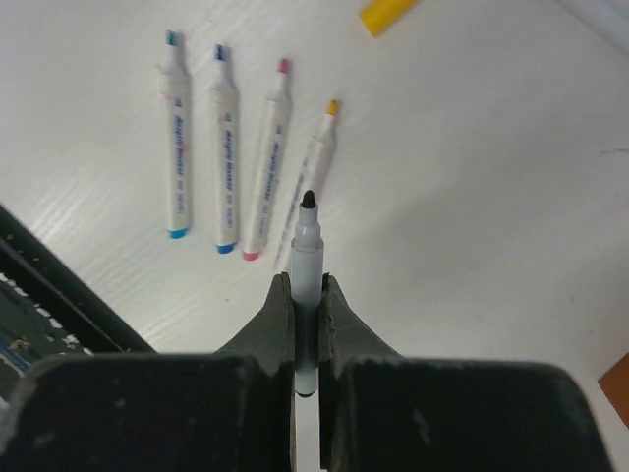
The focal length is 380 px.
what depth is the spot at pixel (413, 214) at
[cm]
20.9 cm.
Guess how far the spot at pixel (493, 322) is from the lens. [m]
0.229 m.
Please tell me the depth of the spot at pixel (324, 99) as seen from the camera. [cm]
19.2 cm.
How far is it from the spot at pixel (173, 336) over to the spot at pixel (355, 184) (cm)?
17.2 cm.
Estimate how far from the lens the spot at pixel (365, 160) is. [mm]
201 mm.
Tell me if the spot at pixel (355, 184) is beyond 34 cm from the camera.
No.
